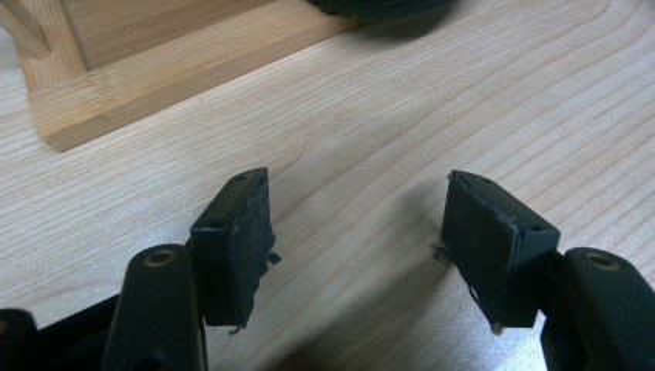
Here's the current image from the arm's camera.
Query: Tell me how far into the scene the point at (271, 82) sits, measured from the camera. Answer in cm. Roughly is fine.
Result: 13 cm.
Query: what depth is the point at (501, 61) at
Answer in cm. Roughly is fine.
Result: 14 cm.
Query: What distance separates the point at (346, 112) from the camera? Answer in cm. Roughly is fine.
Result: 13 cm.
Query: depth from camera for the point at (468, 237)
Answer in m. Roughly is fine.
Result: 0.08 m.
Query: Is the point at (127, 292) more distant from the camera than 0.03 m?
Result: Yes.
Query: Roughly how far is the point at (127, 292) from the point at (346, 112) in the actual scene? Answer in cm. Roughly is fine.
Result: 10 cm.
